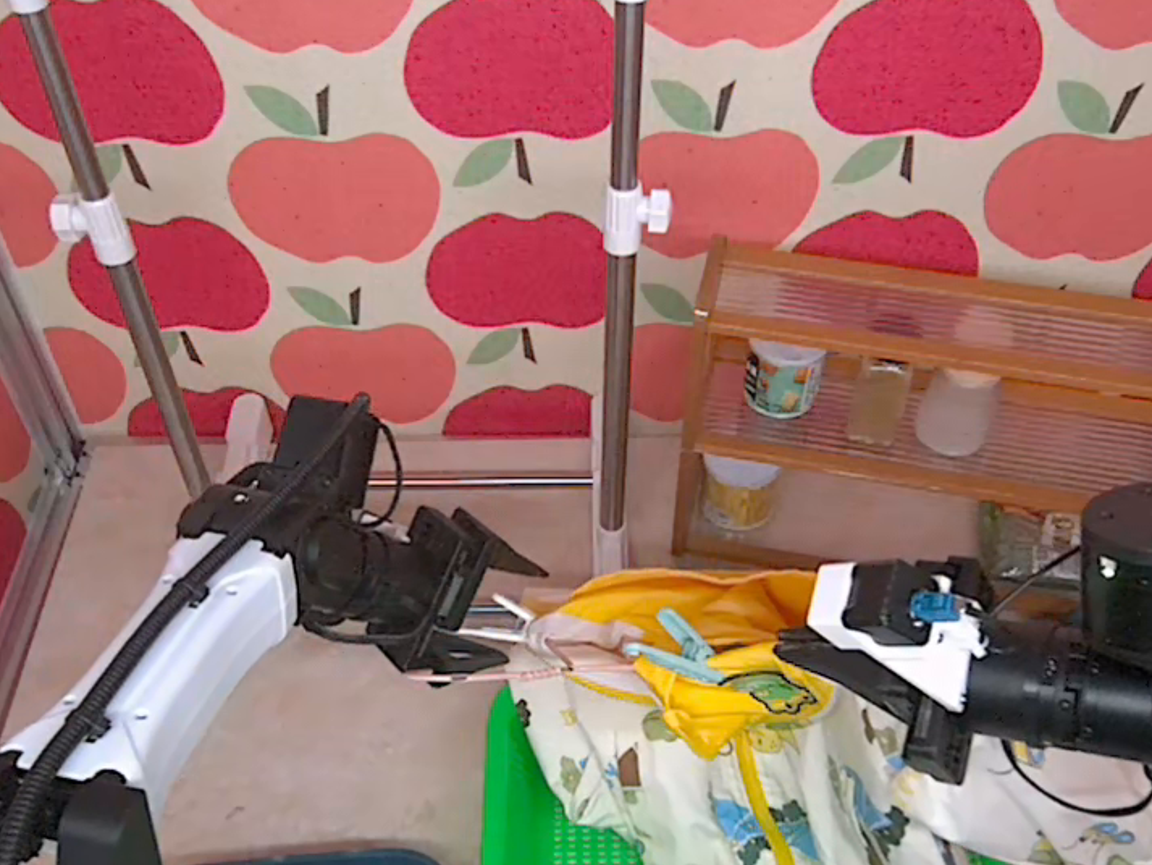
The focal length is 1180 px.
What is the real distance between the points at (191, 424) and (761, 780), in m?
0.546
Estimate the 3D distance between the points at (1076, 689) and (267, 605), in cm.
39.7
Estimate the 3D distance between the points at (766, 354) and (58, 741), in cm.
67.5
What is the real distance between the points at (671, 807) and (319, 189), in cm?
61.5
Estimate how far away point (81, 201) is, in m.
0.813
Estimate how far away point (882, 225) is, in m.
1.075
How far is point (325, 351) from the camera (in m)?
1.183
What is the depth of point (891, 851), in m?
0.713
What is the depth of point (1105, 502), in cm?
50.9
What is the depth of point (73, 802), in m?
0.472
